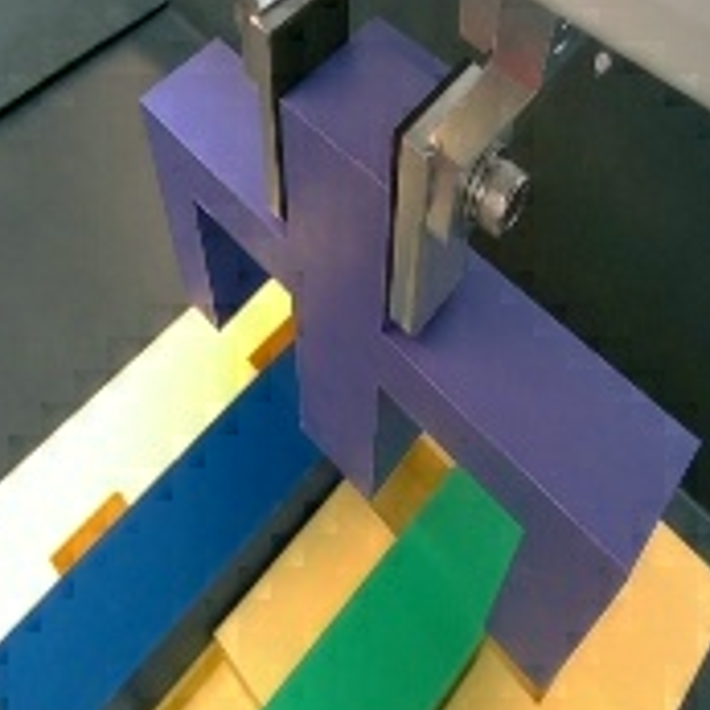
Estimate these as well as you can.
Input: depth from camera for the surface at (x=149, y=350)
A) 0.560 m
B) 0.399 m
C) 0.285 m
Output: C
Input: Estimate depth: the surface at (x=371, y=363).
A) 0.162 m
B) 0.085 m
C) 0.045 m
Output: A
Input: How far into the scene is the surface at (x=133, y=174), counting from the camera?
A) 0.108 m
B) 0.055 m
C) 0.210 m
D) 0.410 m
Output: D
Input: What's the z-distance of the surface at (x=153, y=593) from the camera?
A) 0.210 m
B) 0.306 m
Output: A
